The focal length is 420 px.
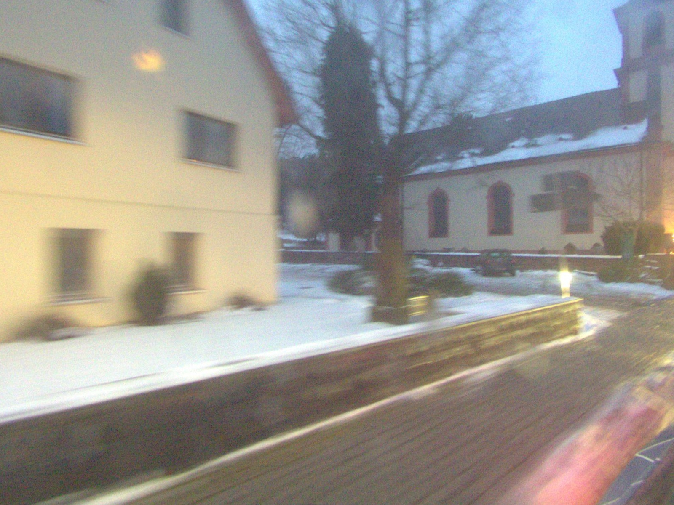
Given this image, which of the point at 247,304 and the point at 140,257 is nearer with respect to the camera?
the point at 140,257

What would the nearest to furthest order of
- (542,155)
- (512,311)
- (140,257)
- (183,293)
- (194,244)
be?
(512,311) < (140,257) < (183,293) < (194,244) < (542,155)

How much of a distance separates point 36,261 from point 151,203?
92.1 inches

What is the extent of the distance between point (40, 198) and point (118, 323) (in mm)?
2515

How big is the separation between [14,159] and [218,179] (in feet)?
13.2

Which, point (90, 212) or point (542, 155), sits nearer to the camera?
point (90, 212)

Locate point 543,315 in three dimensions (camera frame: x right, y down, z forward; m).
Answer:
(2.98, 0.88, 6.27)

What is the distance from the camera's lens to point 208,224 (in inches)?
372

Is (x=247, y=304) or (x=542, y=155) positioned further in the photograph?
(x=542, y=155)

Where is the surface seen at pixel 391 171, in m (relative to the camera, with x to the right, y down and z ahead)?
(1.84, -2.66, 14.38)

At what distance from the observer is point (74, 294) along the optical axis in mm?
7462

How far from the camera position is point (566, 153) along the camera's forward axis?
106 ft

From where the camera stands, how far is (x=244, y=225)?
10.3 meters

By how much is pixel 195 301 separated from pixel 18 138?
173 inches

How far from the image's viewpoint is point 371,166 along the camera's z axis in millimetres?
12954

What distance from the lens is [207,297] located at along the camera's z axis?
9.41 meters

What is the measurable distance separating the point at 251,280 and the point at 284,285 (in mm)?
6248

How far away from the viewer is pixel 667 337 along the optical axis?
7.22 meters

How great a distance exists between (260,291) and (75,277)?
4.33 meters

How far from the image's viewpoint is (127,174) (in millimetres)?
7961

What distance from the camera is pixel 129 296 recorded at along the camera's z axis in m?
7.91

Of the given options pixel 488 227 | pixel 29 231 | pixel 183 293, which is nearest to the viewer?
pixel 29 231

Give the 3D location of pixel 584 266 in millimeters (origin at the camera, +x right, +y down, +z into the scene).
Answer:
(13850, 731, 24335)
